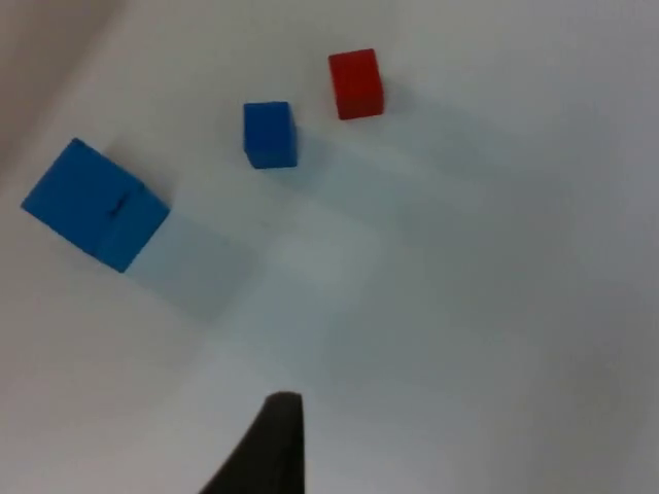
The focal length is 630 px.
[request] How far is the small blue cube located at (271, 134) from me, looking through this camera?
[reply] 37.3 centimetres
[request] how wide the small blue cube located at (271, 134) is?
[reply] 3.1 centimetres
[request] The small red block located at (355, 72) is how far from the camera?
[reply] 38.0 centimetres
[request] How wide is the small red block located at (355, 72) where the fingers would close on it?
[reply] 2.9 centimetres
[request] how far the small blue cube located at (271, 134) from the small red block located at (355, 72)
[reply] 6.4 centimetres
